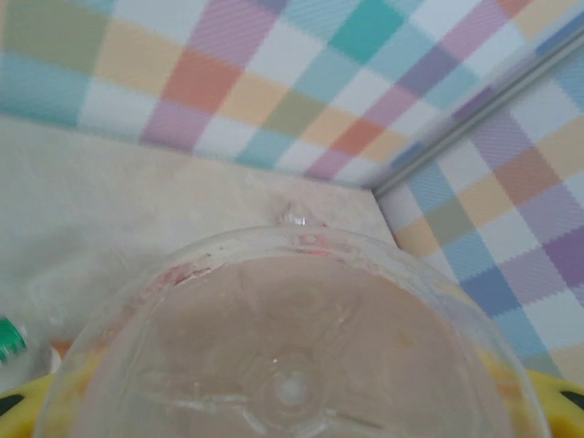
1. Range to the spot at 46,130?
Around 0.456 meters.
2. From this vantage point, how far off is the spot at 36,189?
Around 0.410 meters.
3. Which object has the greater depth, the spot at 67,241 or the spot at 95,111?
The spot at 95,111.
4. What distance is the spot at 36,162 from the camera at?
Around 0.426 meters.
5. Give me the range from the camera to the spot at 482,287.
Around 0.742 meters.
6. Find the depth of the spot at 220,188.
Around 0.594 meters.
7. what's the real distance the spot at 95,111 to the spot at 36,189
Around 0.140 meters.
